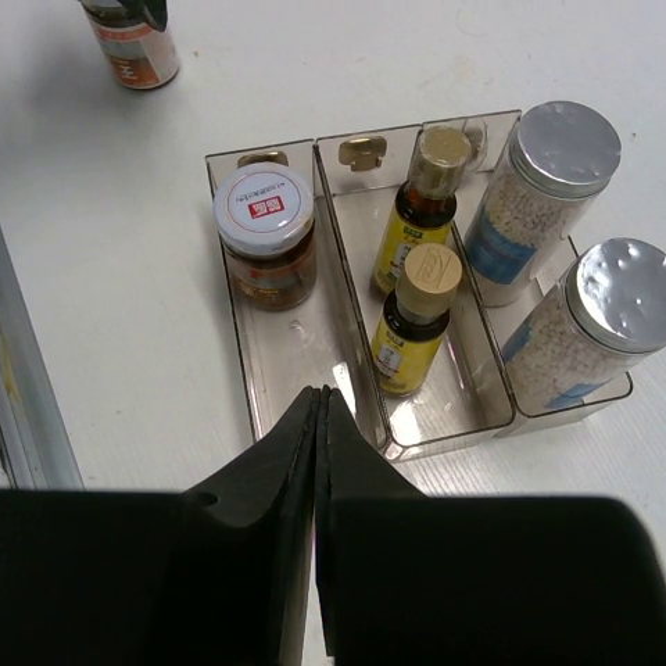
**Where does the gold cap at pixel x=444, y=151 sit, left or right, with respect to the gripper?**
right

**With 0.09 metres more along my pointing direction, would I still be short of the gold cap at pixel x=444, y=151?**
yep

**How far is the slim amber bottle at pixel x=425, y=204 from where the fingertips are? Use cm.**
19.1 centimetres

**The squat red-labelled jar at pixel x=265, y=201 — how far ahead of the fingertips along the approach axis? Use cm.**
19.2 centimetres

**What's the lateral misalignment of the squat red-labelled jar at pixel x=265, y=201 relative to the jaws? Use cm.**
left by 4.3 centimetres

